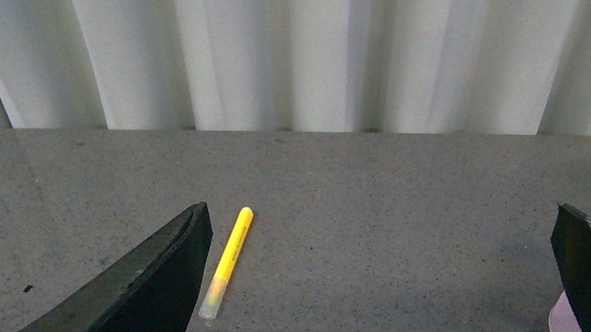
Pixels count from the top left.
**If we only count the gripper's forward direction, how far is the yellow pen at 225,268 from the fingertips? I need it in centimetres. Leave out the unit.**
20.9

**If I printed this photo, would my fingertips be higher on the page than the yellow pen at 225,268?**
yes

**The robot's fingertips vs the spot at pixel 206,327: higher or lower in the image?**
higher

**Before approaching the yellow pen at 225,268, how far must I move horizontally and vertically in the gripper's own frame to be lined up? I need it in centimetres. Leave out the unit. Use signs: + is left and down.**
(11.8, 24.7)

